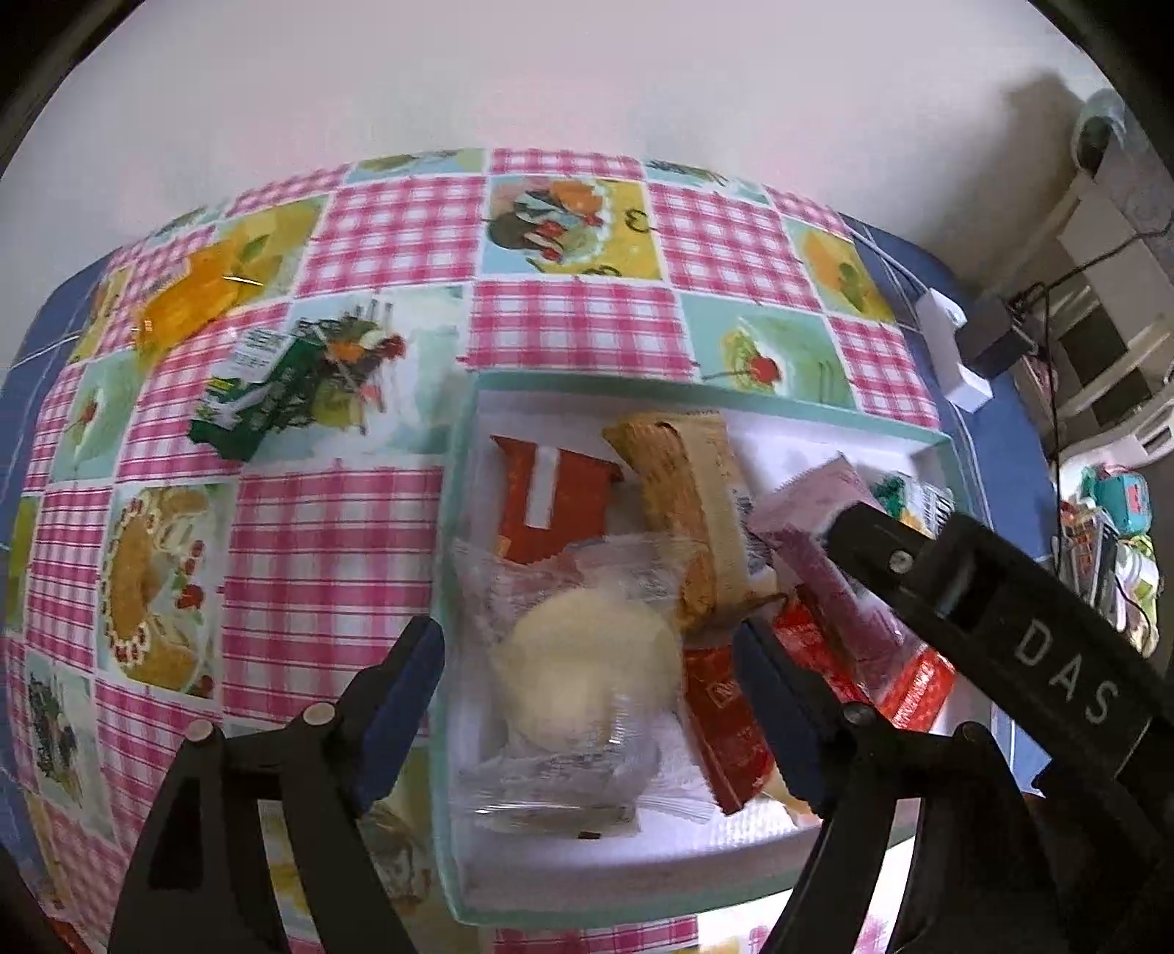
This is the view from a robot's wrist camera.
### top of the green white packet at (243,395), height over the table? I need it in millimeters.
26 mm

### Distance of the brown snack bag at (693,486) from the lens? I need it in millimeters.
165 mm

